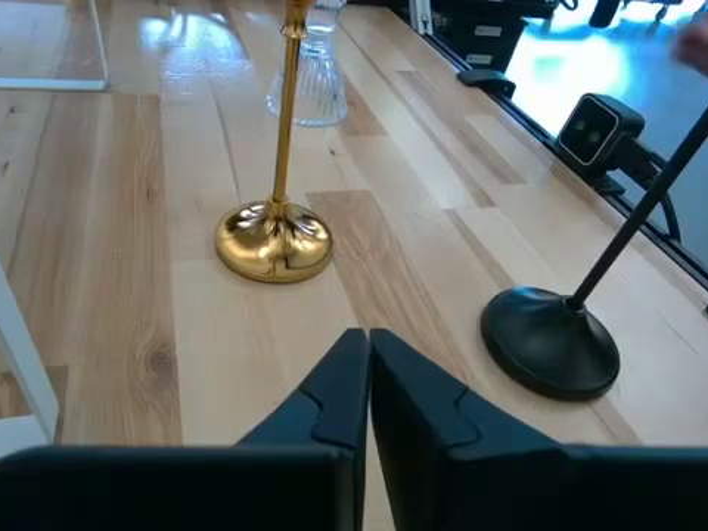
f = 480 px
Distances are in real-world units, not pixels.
How far is the spot at (630, 266) from the spot at (390, 348)? 29.4 cm.
How far is the spot at (652, 322) from the spot at (558, 366)? 9.5 cm.
How far is the spot at (285, 272) from the spot at (379, 317)? 5.6 cm.
What's the camera depth reading for the spot at (390, 348)? 9.3 cm.
